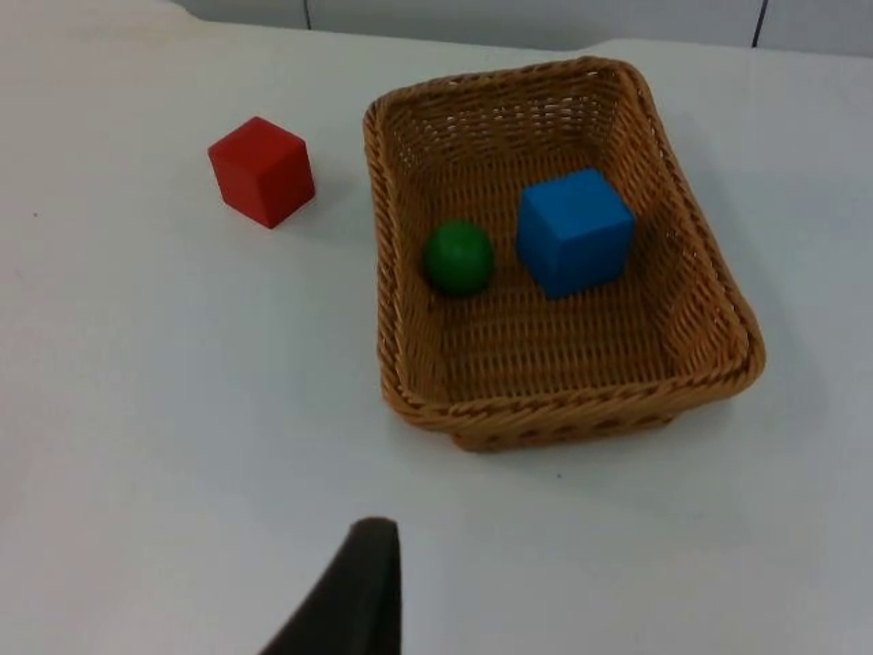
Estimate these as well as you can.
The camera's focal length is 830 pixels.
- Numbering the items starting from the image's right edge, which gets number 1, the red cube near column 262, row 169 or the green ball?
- the green ball
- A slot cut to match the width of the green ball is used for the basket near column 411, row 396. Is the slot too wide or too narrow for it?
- too narrow
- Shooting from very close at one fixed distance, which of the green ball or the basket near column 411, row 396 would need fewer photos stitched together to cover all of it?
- the green ball
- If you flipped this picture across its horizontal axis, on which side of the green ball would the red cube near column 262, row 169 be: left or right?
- left
